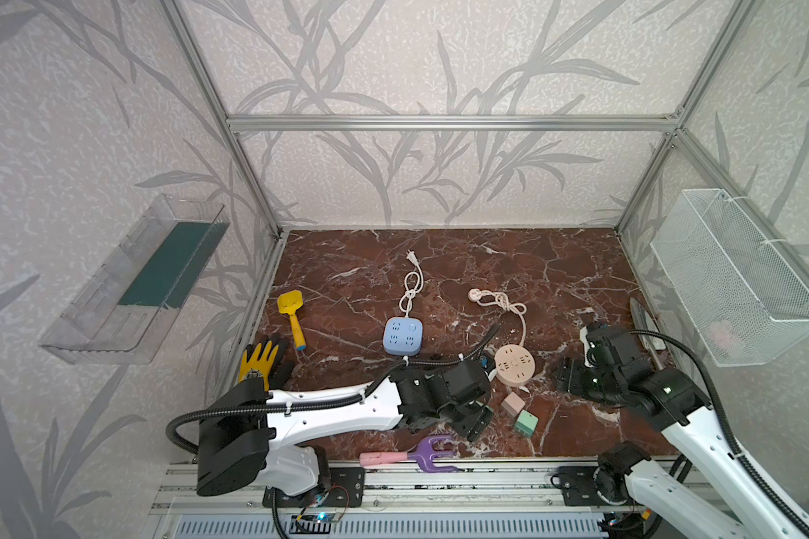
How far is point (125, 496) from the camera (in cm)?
67.8
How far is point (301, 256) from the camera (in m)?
1.167
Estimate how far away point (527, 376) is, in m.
0.882
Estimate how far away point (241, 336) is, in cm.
103.2
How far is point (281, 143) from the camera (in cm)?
103.1
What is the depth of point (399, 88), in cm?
92.2
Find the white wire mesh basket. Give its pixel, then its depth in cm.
(739, 315), 78.2 cm
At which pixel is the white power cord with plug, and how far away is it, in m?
(413, 281), 1.096 m
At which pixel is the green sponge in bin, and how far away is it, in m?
(175, 267), 0.652 m
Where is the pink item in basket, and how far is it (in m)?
(719, 331), 0.761 m
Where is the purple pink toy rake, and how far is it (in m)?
(425, 454), 0.782 m
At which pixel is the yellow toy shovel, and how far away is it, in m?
(289, 302), 1.028 m
